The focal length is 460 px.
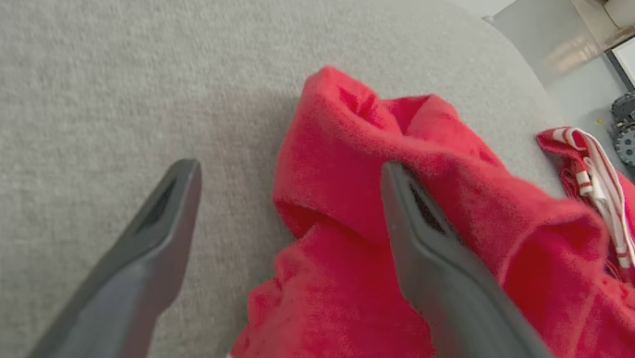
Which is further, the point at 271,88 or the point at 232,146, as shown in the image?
the point at 271,88

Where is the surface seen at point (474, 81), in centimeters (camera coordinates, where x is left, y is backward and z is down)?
(-12.6, -37.0, -7.9)

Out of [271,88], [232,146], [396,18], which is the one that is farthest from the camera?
[396,18]

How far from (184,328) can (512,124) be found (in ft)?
1.122

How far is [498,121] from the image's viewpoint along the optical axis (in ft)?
1.190

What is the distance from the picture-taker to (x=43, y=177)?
11.3cm

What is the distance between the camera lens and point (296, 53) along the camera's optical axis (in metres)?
0.213

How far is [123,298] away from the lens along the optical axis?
0.222 ft

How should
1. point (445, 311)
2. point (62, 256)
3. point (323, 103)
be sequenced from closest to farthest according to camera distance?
point (445, 311) < point (62, 256) < point (323, 103)

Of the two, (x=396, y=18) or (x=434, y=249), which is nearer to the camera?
(x=434, y=249)

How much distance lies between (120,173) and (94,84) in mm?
31

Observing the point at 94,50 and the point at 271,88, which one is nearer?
the point at 94,50

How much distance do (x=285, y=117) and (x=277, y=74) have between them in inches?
0.92

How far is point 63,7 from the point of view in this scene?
13.7cm

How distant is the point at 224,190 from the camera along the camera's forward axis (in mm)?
151

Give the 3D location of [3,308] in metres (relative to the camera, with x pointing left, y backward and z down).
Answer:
(0.071, -0.096, 0.030)

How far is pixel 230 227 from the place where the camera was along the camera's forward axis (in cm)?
14.7

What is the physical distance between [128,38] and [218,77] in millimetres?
36

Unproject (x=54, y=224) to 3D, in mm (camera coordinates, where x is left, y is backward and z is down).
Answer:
(67, -110, 12)

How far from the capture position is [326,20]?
9.84 inches

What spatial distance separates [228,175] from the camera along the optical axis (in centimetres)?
15.5

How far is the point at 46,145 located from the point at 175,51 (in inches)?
2.49
